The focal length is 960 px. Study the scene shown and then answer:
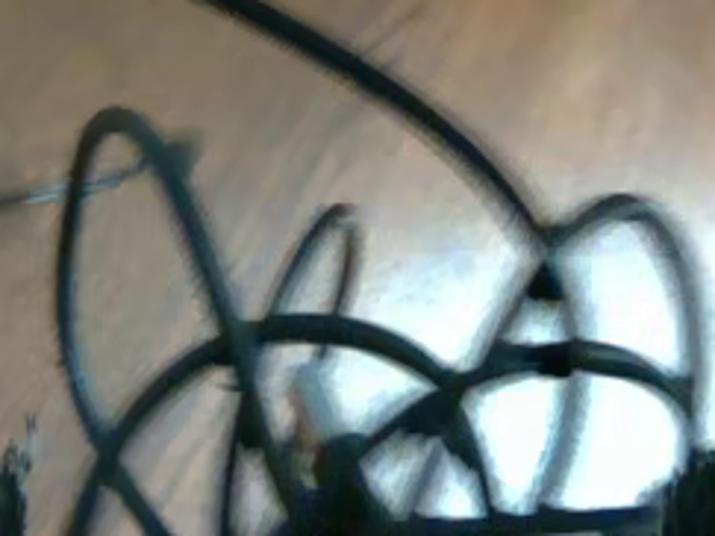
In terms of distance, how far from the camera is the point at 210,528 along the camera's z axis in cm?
30.7

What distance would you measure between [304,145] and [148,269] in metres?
0.082

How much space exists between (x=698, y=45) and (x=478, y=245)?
0.213 m

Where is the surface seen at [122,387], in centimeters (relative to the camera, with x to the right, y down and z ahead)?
(-7.4, 3.7, 30.6)

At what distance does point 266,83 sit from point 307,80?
0.019m

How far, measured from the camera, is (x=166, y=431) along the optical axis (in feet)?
1.014

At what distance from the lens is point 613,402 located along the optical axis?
404mm

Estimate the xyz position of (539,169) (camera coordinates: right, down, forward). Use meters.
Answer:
(0.081, -0.045, 0.425)

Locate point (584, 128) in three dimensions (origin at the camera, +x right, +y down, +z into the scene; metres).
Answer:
(0.107, -0.067, 0.447)

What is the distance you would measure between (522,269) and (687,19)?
0.690ft

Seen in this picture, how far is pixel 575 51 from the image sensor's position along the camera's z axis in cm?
46.0

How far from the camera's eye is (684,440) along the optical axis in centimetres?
41.5

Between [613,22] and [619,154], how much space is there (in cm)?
7.8

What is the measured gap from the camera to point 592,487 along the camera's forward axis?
38.5cm

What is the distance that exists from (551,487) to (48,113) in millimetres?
229

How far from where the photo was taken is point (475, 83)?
0.421 metres

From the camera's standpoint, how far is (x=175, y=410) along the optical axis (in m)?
0.312

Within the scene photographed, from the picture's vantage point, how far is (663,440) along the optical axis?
41.0cm
